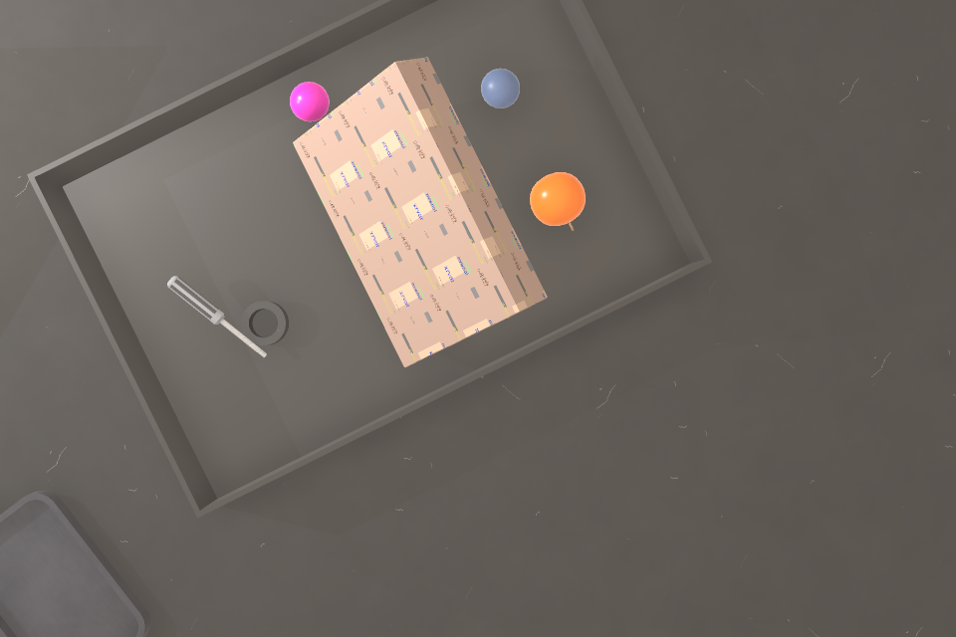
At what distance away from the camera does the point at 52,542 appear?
1.132m

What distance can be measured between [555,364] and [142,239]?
480 mm

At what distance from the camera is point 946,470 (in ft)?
3.735

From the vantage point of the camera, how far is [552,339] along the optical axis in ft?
3.487

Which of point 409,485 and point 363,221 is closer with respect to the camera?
point 363,221

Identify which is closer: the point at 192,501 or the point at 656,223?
the point at 192,501

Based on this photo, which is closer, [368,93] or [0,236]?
[368,93]

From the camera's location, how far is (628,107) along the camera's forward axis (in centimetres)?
106.6

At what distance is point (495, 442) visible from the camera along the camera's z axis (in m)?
1.137

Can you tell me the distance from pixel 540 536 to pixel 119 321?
20.39 inches

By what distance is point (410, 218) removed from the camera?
103.0 cm

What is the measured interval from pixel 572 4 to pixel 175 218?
1.619ft

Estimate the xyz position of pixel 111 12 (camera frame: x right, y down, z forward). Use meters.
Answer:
(-0.410, -0.342, 1.138)

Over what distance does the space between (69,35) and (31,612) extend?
0.645 m

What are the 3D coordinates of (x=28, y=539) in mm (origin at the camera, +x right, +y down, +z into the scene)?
(-500, 246, 1132)

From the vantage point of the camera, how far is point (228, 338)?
1134mm

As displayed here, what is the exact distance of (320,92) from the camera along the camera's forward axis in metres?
1.099
